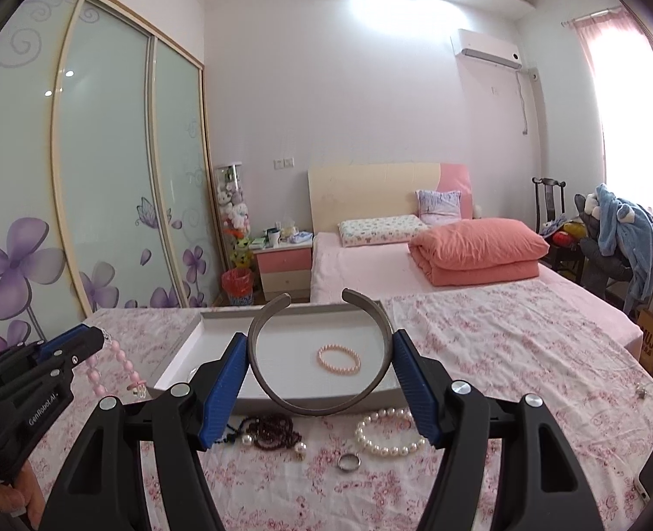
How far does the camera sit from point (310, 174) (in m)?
2.147

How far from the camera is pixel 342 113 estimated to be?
203.9 centimetres

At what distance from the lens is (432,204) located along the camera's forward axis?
81.67 inches

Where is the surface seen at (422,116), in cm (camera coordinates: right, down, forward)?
(86.9, -133.9, 203.5)

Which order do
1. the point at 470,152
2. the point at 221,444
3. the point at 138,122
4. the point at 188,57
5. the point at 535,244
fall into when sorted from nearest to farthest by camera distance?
1. the point at 221,444
2. the point at 535,244
3. the point at 138,122
4. the point at 188,57
5. the point at 470,152

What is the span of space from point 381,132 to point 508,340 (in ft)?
7.164

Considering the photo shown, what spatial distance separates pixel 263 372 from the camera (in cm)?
33.7

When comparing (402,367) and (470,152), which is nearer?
(402,367)

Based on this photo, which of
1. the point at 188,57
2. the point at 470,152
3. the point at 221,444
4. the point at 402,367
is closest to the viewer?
the point at 402,367

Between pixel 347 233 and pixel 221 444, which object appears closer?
pixel 221 444

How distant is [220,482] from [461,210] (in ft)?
8.078

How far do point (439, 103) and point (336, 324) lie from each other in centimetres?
244.9

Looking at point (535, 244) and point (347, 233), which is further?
point (347, 233)

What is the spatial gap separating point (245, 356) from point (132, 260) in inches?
56.82

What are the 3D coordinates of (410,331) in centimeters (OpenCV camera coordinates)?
(13.3, 10.3, 39.8)

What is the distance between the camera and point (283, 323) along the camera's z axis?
0.443 meters

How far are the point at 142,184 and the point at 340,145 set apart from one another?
5.205 feet

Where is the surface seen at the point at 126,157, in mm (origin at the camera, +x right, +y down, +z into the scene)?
(-1094, -597, 1073)

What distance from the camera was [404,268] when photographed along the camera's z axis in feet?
4.731

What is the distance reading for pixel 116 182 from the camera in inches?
39.81

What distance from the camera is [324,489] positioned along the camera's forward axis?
0.173 m

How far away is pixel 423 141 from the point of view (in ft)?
6.922

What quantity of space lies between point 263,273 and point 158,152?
4.021ft
